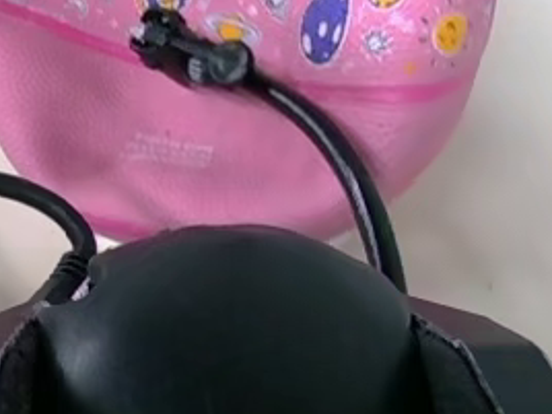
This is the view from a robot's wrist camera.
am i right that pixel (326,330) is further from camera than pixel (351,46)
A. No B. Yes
A.
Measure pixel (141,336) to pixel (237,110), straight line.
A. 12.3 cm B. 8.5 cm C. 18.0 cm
C.
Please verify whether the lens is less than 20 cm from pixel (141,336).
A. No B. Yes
B.
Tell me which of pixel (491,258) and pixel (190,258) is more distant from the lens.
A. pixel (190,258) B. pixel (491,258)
B.
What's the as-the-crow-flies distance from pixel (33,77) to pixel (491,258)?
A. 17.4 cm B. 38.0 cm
A.
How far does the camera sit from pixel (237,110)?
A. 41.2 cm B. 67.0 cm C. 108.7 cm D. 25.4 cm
D.
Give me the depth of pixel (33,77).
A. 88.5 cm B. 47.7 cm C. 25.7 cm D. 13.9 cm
C.
